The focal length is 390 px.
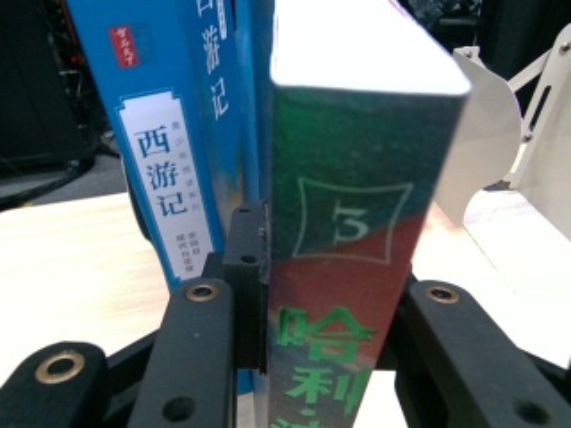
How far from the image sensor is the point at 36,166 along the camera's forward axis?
4.854ft

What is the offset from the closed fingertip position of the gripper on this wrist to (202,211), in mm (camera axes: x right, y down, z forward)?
(-37, -7, 37)

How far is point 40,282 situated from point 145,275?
0.091 metres

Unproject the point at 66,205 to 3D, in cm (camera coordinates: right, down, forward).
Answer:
(-23.7, -0.9, 40.6)

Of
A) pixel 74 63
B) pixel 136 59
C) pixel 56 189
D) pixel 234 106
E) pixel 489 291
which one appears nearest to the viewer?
pixel 136 59

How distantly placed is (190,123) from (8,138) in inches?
64.18

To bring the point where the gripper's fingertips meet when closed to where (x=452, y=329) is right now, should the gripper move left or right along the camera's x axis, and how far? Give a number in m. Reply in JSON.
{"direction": "right", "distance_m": 0.022}

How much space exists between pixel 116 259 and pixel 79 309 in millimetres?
57

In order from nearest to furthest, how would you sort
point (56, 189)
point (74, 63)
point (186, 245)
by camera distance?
point (186, 245) → point (56, 189) → point (74, 63)

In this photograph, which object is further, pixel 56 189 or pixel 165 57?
pixel 56 189

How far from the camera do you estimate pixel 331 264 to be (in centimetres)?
5.7

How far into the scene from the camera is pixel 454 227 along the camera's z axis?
0.381 m

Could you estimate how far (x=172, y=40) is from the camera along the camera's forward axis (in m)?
0.110

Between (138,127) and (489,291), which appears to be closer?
(138,127)

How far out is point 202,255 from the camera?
0.164 m

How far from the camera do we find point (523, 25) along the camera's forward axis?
133.7cm

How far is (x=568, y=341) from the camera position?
288 millimetres

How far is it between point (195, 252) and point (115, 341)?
0.166 metres

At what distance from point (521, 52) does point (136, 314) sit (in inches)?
61.46

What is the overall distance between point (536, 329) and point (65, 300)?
14.47 inches

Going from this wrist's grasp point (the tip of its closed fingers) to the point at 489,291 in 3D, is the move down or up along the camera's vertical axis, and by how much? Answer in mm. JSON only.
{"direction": "down", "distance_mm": 57}

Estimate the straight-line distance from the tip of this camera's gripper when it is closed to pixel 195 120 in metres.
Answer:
0.053

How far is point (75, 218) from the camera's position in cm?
38.7

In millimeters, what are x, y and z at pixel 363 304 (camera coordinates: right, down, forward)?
(12, 14, 62)

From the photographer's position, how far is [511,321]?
30.0 centimetres

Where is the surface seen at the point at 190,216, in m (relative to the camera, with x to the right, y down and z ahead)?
(-0.037, 0.001, 0.149)

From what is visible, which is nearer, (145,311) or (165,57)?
(165,57)
